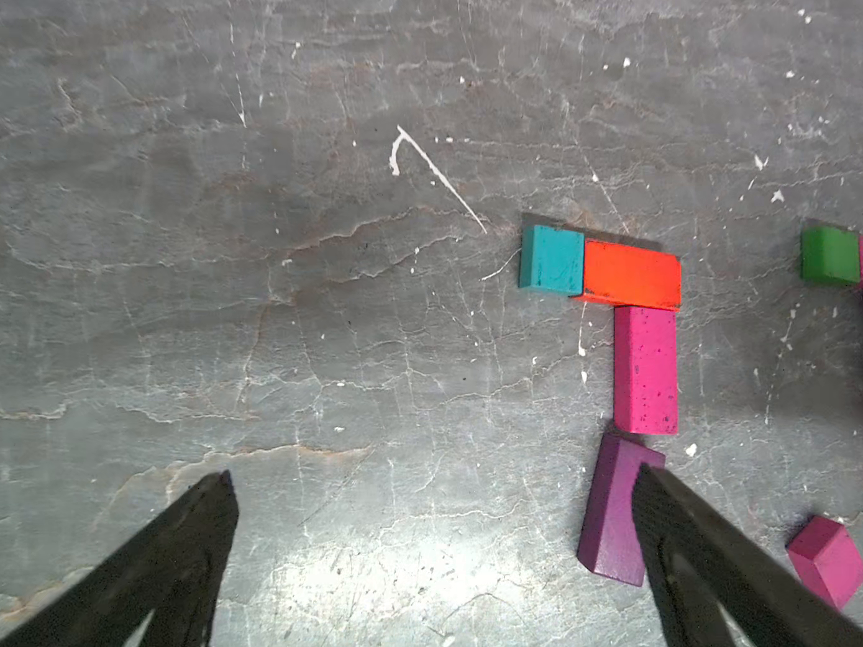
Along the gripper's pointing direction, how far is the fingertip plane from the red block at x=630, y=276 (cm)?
~13.4 cm
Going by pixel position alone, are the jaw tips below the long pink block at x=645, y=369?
Yes
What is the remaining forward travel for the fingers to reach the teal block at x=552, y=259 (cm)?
~13.0 cm
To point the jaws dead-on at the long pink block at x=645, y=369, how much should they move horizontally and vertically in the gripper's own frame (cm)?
Right 11.0 cm; down 5.7 cm
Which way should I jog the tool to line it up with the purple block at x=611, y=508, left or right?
Right
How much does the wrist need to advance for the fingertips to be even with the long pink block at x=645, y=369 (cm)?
~10.9 cm
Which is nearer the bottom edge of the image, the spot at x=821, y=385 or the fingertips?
The fingertips
